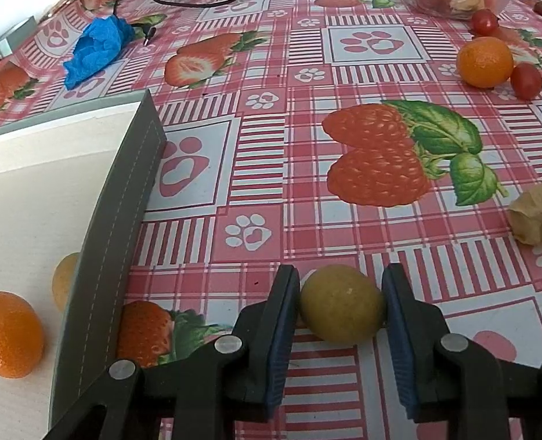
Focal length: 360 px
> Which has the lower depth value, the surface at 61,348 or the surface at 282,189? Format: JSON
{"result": "surface at 61,348"}
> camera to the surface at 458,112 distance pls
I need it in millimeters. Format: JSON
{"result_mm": 175}
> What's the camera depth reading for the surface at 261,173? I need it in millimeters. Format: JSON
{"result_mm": 169}
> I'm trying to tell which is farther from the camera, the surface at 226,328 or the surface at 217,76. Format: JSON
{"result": "surface at 217,76"}
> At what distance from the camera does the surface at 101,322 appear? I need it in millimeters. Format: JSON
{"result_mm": 118}
